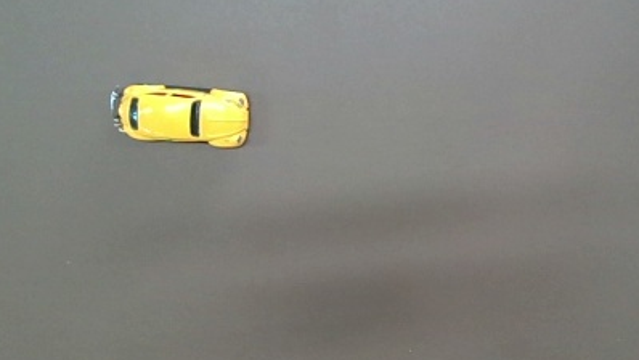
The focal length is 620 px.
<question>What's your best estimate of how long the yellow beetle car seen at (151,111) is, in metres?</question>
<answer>0.116 m</answer>
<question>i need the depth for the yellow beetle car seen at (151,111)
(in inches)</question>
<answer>19.8 in</answer>
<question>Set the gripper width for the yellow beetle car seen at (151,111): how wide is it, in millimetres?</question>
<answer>44 mm</answer>
